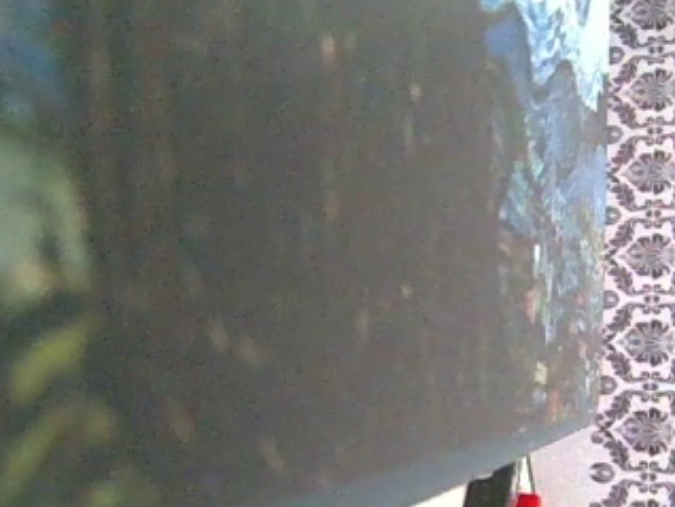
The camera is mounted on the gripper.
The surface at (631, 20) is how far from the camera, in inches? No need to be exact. Maybe 26 inches.
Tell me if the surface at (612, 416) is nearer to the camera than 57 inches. yes
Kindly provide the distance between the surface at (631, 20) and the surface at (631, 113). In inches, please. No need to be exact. Straight line: 3 inches.
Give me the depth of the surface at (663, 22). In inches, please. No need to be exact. 25 inches.
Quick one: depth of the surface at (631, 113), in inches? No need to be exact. About 25 inches.
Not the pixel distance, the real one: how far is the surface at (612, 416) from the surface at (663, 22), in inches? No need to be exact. roughly 11 inches
